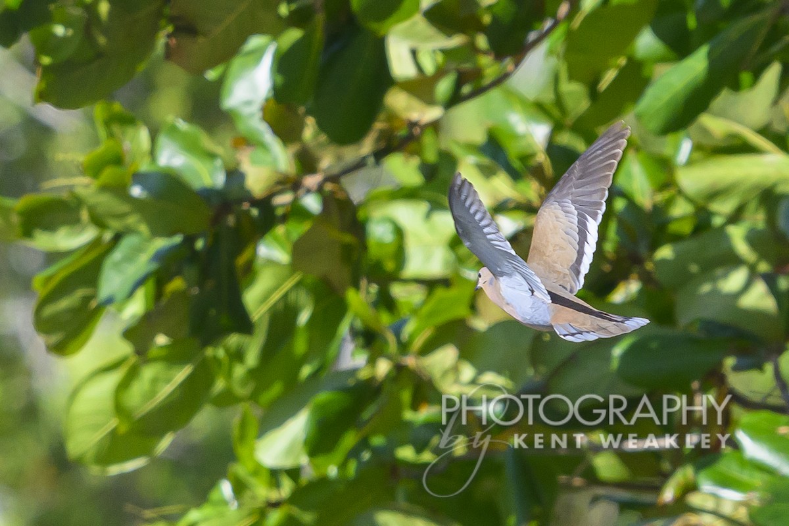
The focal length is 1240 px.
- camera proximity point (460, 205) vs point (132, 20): point (460, 205)
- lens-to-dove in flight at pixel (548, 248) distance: 1.58 meters
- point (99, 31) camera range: 2.36 meters
